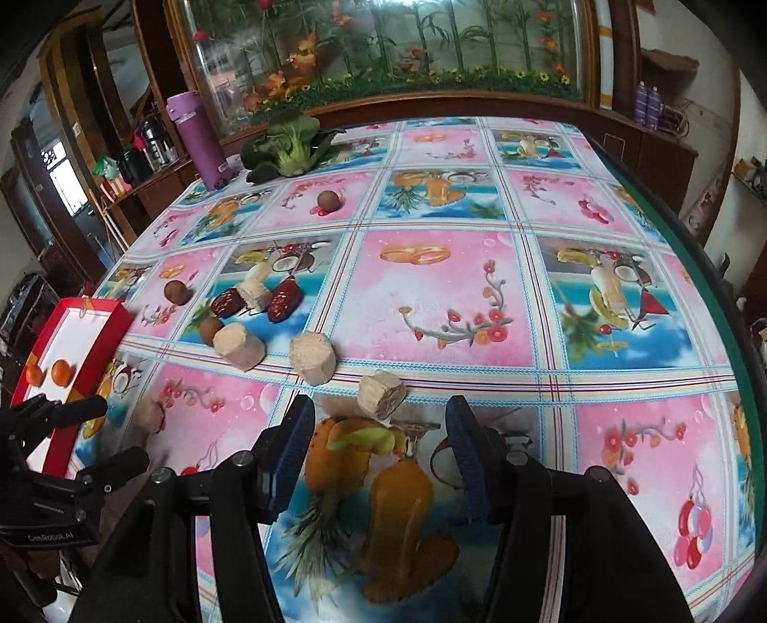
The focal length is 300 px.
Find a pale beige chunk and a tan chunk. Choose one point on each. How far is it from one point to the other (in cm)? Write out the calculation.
Pale beige chunk: at (382, 392), depth ≈ 13.2 cm
Tan chunk: at (312, 358), depth ≈ 15.5 cm
Gap across the image ≈ 3.9 cm
Depth gap = 15.5 - 13.2 = 2.3 cm
Straight-line distance = sqrt(gap across the image^2 + depth gap^2) = sqrt(3.9^2 + 2.3^2) = 4.5 cm
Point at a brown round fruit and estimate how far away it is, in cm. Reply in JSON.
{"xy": [211, 325], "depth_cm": 18.5}
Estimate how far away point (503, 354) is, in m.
0.155
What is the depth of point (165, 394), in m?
0.176
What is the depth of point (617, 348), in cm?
14.0
